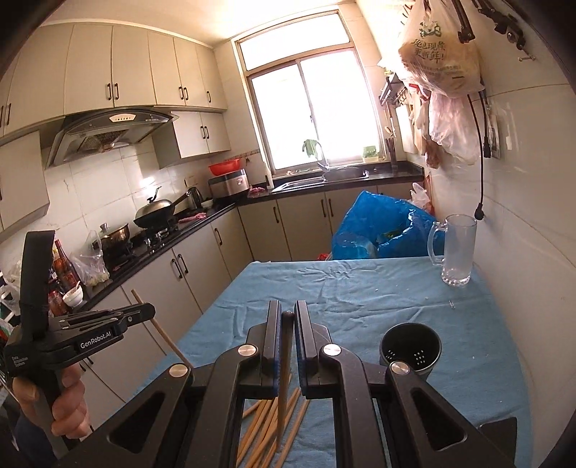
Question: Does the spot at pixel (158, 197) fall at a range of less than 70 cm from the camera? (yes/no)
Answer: No

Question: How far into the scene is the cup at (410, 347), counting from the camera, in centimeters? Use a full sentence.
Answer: The camera sees the cup at (410, 347) at a depth of 24.7 cm.

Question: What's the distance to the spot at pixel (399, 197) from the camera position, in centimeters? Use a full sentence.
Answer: Looking through the camera, the spot at pixel (399, 197) is about 130.6 cm away.

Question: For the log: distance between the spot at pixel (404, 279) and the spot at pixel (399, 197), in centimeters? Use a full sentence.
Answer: The actual distance between the spot at pixel (404, 279) and the spot at pixel (399, 197) is close to 104.3 cm.

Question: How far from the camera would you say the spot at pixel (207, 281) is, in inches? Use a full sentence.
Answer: Relative to the camera, the spot at pixel (207, 281) sits at a depth of 55.3 in.

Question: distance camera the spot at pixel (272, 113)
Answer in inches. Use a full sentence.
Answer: The distance from the camera to the spot at pixel (272, 113) is 75.8 in.

